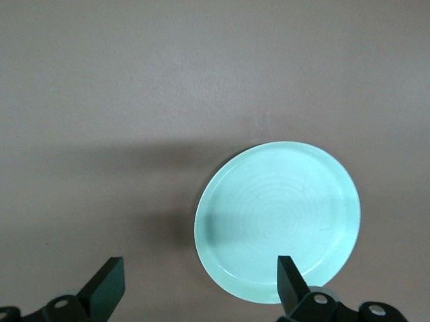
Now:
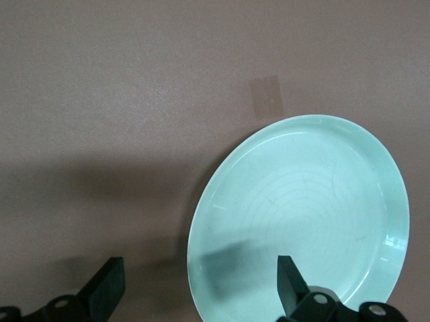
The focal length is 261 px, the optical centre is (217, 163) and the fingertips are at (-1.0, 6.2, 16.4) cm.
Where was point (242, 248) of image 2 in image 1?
[233, 224]
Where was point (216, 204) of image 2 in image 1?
[216, 194]
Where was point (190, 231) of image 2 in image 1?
[197, 207]
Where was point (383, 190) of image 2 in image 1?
[343, 196]
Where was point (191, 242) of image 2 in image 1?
[198, 214]
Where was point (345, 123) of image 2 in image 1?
[315, 149]
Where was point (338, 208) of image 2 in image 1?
[307, 205]
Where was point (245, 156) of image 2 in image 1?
[239, 164]
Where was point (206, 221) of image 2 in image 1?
[209, 203]
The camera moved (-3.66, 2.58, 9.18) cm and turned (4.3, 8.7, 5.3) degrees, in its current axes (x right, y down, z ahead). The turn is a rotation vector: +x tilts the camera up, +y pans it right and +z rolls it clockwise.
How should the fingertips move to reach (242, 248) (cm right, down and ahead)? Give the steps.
In image 1: (233, 224)
Lens distortion: small
With the camera's turn undone = (233, 224) rotated by (-4.3, -8.7, -5.3) degrees = (200, 245)
Parallax in x = 200 − 242 = -42 px
Pixels from centre = 200 − 217 = -17 px
Depth = (focal length × move right − pixels from centre × move ahead) ÷ parallax = (261 × (-3.66) − (-17) × 9.18) ÷ (-42) = (-955.26 − (-156.06)) ÷ (-42) = -799.2 ÷ (-42) = 19.0 cm
Right of the camera = (x − centre x) × depth ÷ focal length = (242 − 217) × 19.0 ÷ 261 = 1.8 cm
Down from the camera = (y − centre y) × depth ÷ focal length = (248 − 163) × 19.0 ÷ 261 = 6.2 cm
From the fingertips = (right, down, depth) − fingertips = (1.8, 6.2, 19.0) − (-1.0, 6.2, 16.4) = (2.8, 0.0, 2.6) cm
Would closing now pinch that exact spot? no
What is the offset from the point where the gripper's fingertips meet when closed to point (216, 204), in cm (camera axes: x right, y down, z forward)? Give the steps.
In image 1: (216, 194)
Lens distortion: small
With the camera's turn undone = (216, 194) rotated by (-4.3, -8.7, -5.3) degrees = (180, 216)
Parallax in x = 180 − 216 = -36 px
Pixels from centre = 180 − 217 = -37 px
Depth = (focal length × move right − pixels from centre × move ahead) ÷ parallax = (261 × (-3.66) − (-37) × 9.18) ÷ (-36) = (-955.26 − (-339.66)) ÷ (-36) = -615.6 ÷ (-36) = 17.1 cm
Right of the camera = (x − centre x) × depth ÷ focal length = (216 − 217) × 17.1 ÷ 261 = -0.1 cm
Down from the camera = (y − centre y) × depth ÷ focal length = (204 − 163) × 17.1 ÷ 261 = 2.7 cm
From the fingertips = (right, down, depth) − fingertips = (-0.1, 2.7, 17.1) − (-1.0, 6.2, 16.4) = (0.9, -3.5, 0.7) cm
Would closing now pinch that exact spot? no
